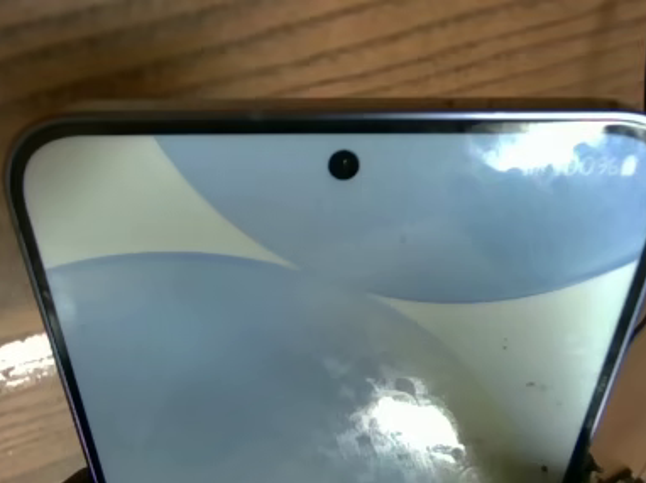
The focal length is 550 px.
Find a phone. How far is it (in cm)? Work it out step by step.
Pixel: (340, 284)
Opposite edges: (56, 358), (619, 358)
Size in pixels = 619 − 56 = 563 px
Physical size ≈ 7.4 cm
Depth = focal length × physical size / size in pixels = 550 × 7.4 / 563 = 7.2 cm
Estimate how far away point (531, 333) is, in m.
0.070
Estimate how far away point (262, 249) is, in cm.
6.4
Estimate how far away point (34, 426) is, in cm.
18.6
